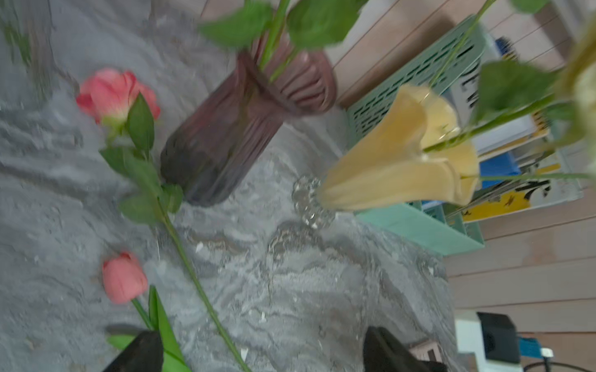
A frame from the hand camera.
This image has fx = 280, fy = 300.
Based on this photo, what's the distance between the pink rose at 139,172 and point 204,127? -> About 8.3 centimeters
Which is closer to the camera if you compare the pink rose at 139,172 and point 344,142? -> The pink rose at 139,172
Which is nearer to the camera, would you say: point 237,175 or point 511,214? -> Point 237,175
Work out how far point 295,271 is from the camera's viewpoint. -> About 41.5 centimeters
In the actual world, point 511,214 is how far from point 344,142? -> About 40.4 centimeters
So how far away from us is point 204,127 in this picture? -> About 26.6 centimeters
What is the Euclidean distance between point 579,74 and point 295,271? -> About 35.3 centimeters
Pick the farther one: point 579,74 or point 28,162. -> Point 28,162
